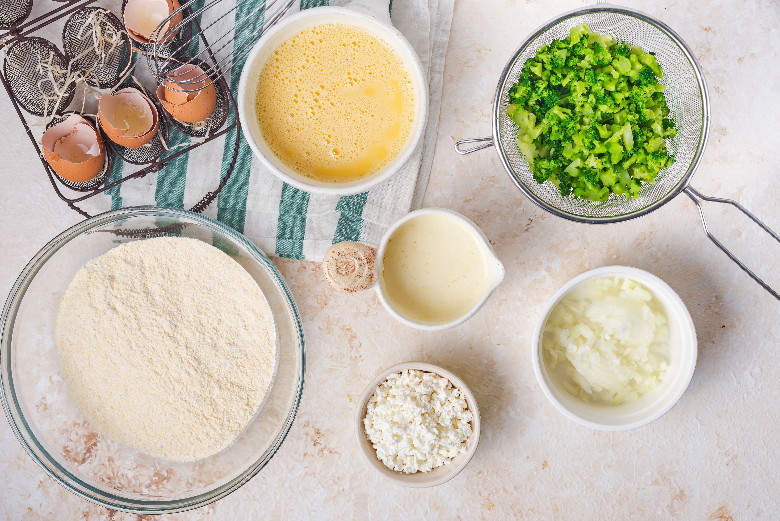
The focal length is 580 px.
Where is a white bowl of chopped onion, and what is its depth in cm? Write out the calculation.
Location: (615, 348)
Endpoints: (560, 411), (669, 286)
Apparent span = sqrt((669 - 560)**2 + (411 - 286)**2) = 166 px
Actual span ~ 11.8 cm
Depth = focal length * actual span / apparent span = 580 * 11.8 / 166 = 41.2 cm
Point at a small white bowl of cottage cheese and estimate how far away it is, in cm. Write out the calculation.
Location: (417, 424)
Endpoints: (378, 374), (455, 476)
Apparent span = sqrt((455 - 378)**2 + (476 - 374)**2) = 128 px
Actual span ~ 9.0 cm
Depth = focal length * actual span / apparent span = 580 * 9.0 / 128 = 40.8 cm
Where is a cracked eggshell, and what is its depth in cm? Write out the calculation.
Location: (74, 149)
Endpoints: (57, 124), (93, 178)
Apparent span = sqrt((93 - 57)**2 + (178 - 124)**2) = 65 px
Actual span ~ 4.6 cm
Depth = focal length * actual span / apparent span = 580 * 4.6 / 65 = 41.0 cm
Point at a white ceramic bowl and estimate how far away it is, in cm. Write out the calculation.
Location: (646, 400)
Endpoints: (565, 416), (684, 305)
Apparent span = sqrt((684 - 565)**2 + (416 - 305)**2) = 163 px
Actual span ~ 11.4 cm
Depth = focal length * actual span / apparent span = 580 * 11.4 / 163 = 40.6 cm
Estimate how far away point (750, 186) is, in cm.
44.0
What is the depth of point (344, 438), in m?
0.453
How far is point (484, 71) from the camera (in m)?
0.434
